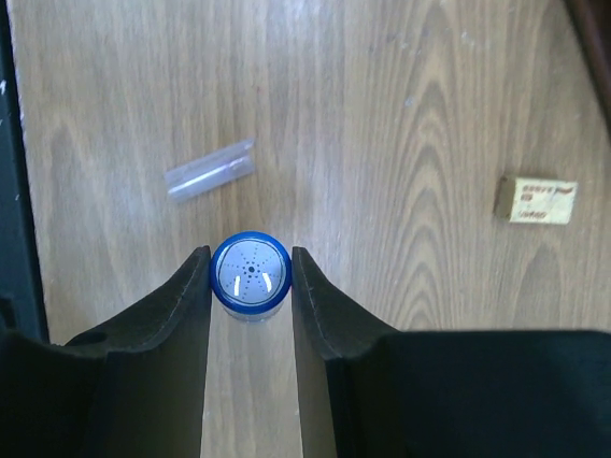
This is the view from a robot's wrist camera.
The tan eraser is approximately 2.2 centimetres in width.
The span of the tan eraser along its longest direction is 3.5 centimetres.
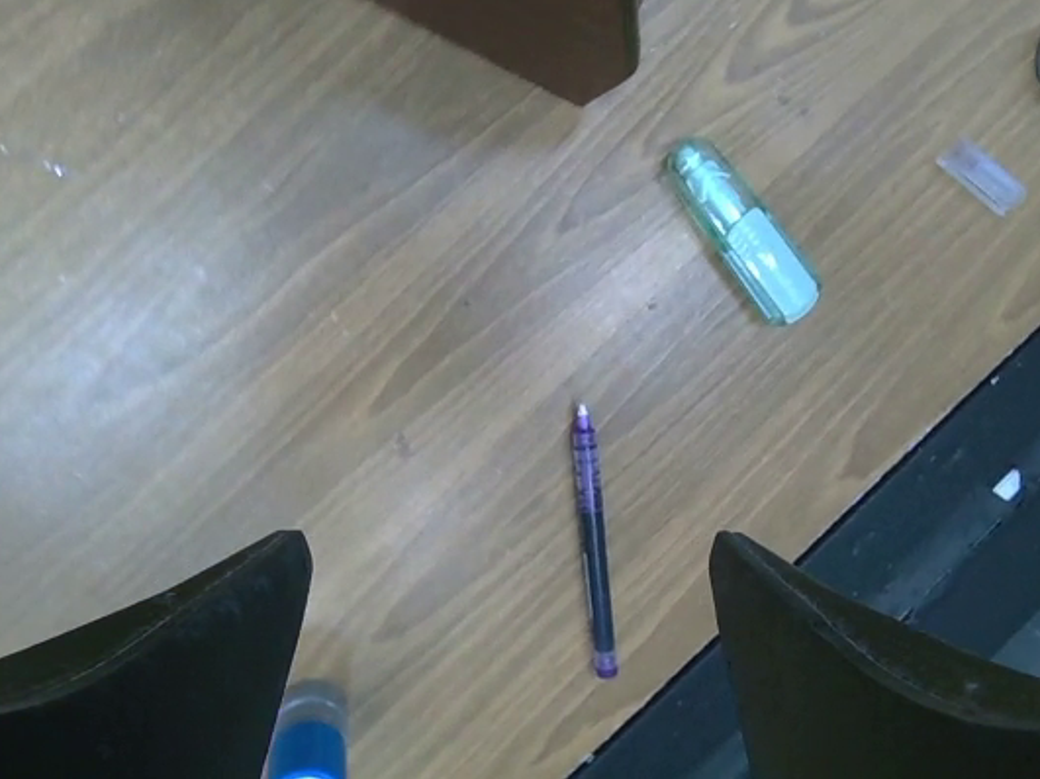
The bottle at column 766, row 265 is approximately 2.6 centimetres in width.
The span of the bottle at column 766, row 265 along its longest direction is 8.5 centimetres.
